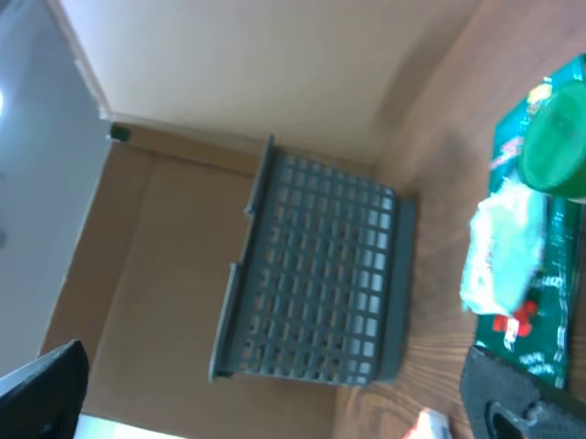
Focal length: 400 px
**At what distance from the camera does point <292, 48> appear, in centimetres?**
~78.6 cm

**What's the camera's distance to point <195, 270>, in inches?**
~42.0 in

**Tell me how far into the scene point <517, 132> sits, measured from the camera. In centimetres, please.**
~39.1 cm

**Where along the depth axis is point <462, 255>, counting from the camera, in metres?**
~0.498 m

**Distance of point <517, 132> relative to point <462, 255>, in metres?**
~0.168 m

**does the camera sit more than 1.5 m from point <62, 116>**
yes

